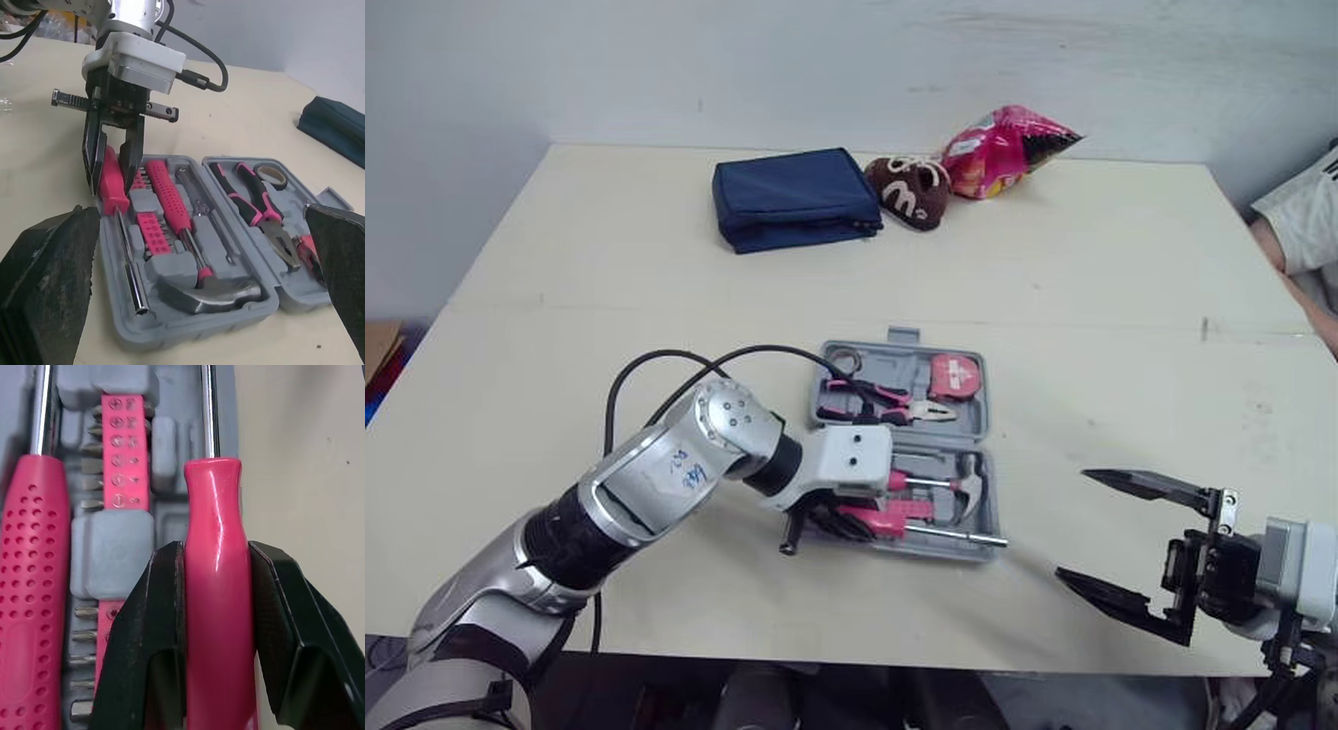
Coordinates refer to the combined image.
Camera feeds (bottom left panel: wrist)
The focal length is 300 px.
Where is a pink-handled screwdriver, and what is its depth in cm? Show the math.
Position in the image: (214, 494)
Opposite edges: (184, 548), (247, 547)
Size in pixels = √((247 − 184)² + (548 − 547)²) = 63 px
Real size ≈ 1.9 cm
Distance from the camera = focal length × real size ÷ size in pixels = 300 × 1.9 ÷ 63 = 9.0 cm
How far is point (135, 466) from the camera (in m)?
0.100
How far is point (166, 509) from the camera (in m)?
0.108
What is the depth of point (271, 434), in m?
0.133
